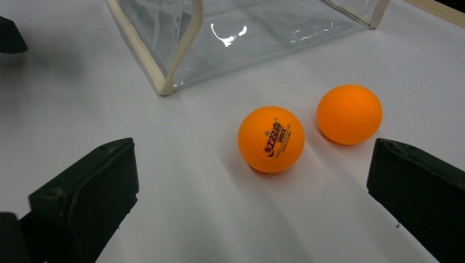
Let me know whether the orange ball at (270,134) exceeds 7.7 cm in width. Format: JSON
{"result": false}

distance camera the orange ball at (270,134)
In centimeters, please. Format: JSON
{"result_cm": 12.6}

